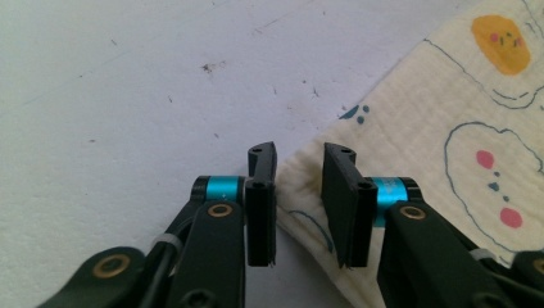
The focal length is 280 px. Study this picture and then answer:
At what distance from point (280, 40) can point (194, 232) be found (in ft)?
0.447

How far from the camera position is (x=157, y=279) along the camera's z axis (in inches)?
2.21

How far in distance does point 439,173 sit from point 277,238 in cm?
6.9

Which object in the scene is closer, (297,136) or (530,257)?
(530,257)

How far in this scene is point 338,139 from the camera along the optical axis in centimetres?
11.5

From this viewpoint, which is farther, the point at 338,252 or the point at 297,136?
the point at 297,136

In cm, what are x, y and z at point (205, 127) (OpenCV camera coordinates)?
(-3.0, -1.2, 13.0)

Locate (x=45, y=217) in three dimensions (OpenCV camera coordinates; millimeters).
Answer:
(-86, 24, 105)

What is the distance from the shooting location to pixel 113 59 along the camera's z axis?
0.495 ft

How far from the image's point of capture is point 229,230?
0.063 meters

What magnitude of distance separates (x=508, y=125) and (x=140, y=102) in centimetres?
18.3

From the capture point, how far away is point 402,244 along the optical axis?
0.062 m

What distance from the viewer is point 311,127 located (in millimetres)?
131

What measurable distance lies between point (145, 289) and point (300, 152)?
0.071 meters

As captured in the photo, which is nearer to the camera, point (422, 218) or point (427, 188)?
point (422, 218)

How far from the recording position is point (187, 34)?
16.4cm

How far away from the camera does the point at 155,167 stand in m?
0.118
